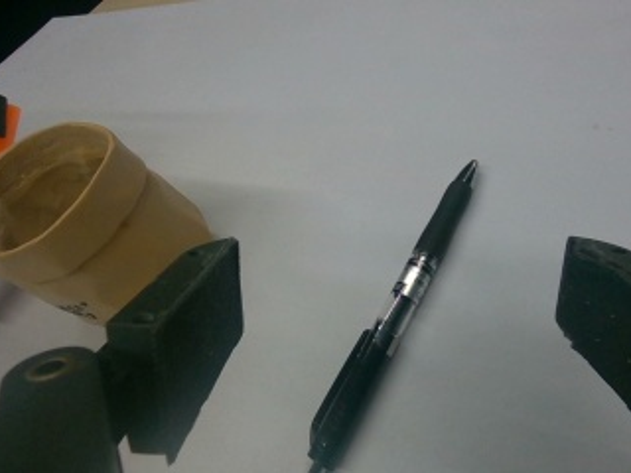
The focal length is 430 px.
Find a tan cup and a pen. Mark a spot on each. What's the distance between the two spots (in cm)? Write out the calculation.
Tan cup: pixel (103, 223), depth: about 15.6 cm
Pen: pixel (344, 405), depth: about 14.7 cm
Difference across the image: about 10.8 cm
Depth difference = 15.6 - 14.7 = 0.9 cm
Straight-line distance = sqrt(difference across the image^2 + depth difference^2) = sqrt(10.8^2 + 0.9^2) = 10.8 cm
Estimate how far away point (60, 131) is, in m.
0.184
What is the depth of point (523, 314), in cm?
15.4
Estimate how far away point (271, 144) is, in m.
0.257
